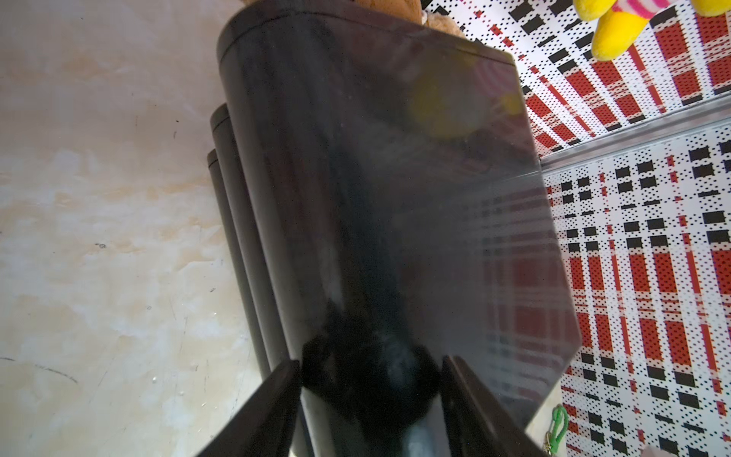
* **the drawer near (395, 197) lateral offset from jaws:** right: 1 centimetre
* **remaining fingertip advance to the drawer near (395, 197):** 3 centimetres
